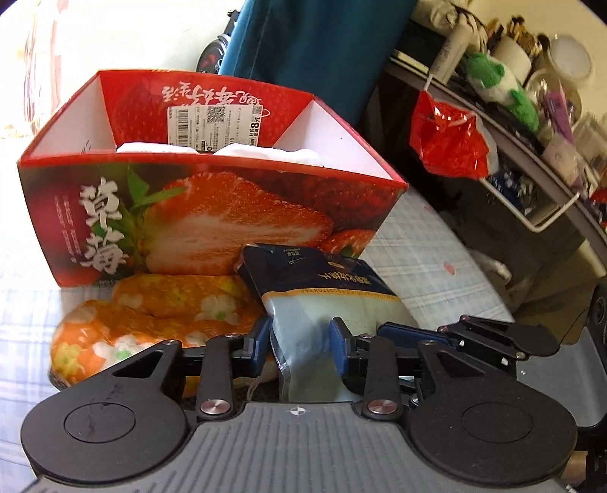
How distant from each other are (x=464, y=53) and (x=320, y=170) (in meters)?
0.599

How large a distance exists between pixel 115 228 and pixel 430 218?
0.526 m

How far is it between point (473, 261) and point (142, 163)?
541 mm

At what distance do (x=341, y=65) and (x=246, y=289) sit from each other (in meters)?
0.436

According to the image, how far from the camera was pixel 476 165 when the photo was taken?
0.386 m

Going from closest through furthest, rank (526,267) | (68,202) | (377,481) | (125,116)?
1. (377,481)
2. (68,202)
3. (125,116)
4. (526,267)

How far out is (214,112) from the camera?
1.090 ft

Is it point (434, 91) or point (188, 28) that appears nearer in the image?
point (434, 91)

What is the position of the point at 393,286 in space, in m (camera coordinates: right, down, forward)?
(0.118, 0.037, 0.342)

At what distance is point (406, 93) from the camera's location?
62.1cm

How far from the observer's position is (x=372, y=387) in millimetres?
68

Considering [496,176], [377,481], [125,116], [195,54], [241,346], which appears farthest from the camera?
[195,54]

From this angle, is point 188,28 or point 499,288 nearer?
point 499,288

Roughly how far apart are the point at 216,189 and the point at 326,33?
0.408m

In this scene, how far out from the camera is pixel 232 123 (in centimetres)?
35.4

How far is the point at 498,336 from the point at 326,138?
287 mm

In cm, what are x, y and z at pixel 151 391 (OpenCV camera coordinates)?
(-3.8, 3.5, 6.1)

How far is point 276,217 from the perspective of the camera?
21.4cm

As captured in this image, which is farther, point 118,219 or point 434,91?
point 434,91

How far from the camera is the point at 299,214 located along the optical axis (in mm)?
221

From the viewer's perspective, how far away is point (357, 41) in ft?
1.270

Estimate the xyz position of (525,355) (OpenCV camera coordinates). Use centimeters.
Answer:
(15.4, 6.8, 13.9)

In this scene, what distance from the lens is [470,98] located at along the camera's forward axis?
46.7 centimetres
